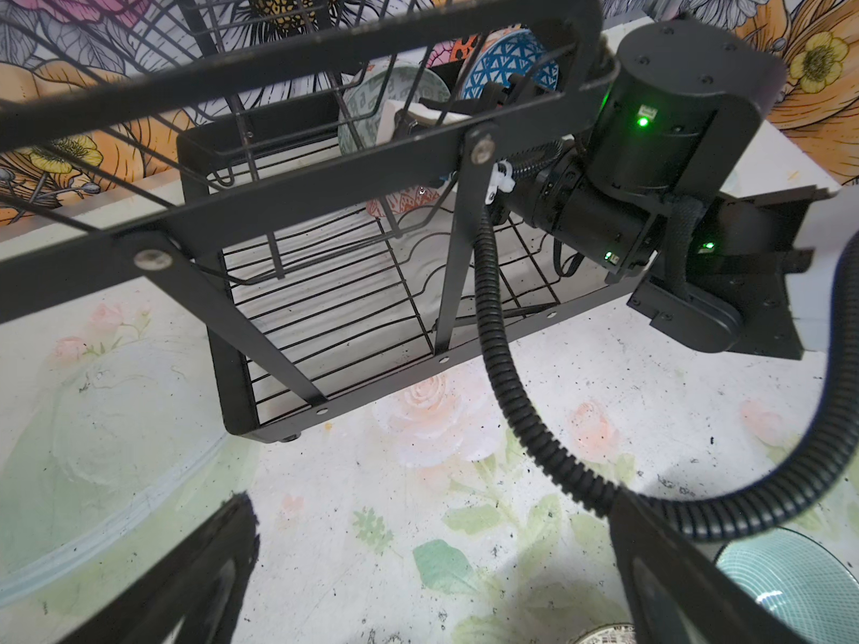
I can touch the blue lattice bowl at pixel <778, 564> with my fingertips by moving 24.1 cm right, 17.3 cm down and 8.6 cm forward.
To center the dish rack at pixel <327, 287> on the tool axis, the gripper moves 9.9 cm left and 4.9 cm down.
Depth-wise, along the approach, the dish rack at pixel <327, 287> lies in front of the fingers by 26.0 cm.
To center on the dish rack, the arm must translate left.
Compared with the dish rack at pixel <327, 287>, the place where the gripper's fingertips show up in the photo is lower.
